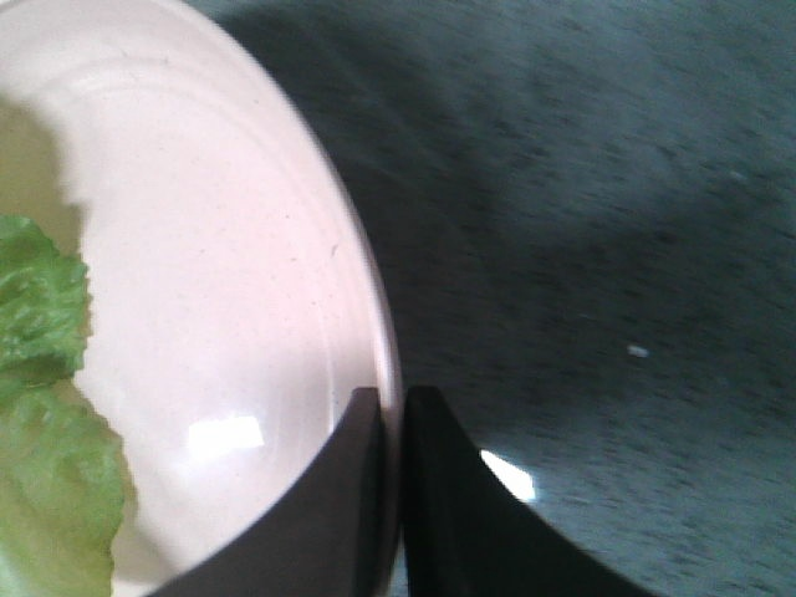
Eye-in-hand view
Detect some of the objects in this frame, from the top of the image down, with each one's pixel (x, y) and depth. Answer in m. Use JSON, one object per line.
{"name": "green lettuce leaf", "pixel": [44, 296], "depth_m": 0.185}
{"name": "green lettuce leaf", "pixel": [62, 486], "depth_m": 0.178}

